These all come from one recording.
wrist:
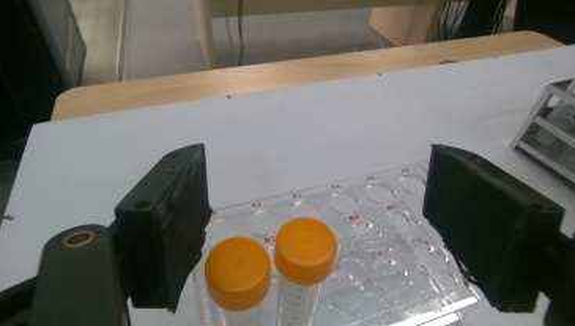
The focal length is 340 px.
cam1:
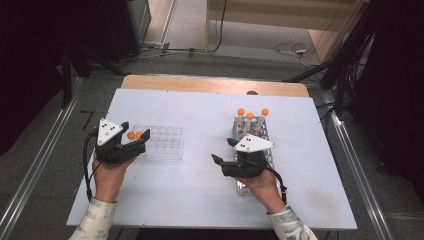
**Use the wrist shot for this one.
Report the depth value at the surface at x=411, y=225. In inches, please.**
About 7.3 inches.

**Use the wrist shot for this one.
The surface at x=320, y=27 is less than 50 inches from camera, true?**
No.

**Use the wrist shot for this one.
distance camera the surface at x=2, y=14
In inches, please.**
About 40.1 inches.

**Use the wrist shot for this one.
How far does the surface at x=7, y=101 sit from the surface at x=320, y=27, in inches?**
About 69.9 inches.

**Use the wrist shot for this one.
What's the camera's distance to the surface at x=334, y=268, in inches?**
About 6.5 inches.

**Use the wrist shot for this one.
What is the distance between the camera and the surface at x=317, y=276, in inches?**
About 4.5 inches.

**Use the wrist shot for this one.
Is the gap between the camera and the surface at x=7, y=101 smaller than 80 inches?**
Yes.

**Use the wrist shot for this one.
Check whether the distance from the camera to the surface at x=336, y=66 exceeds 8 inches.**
Yes.

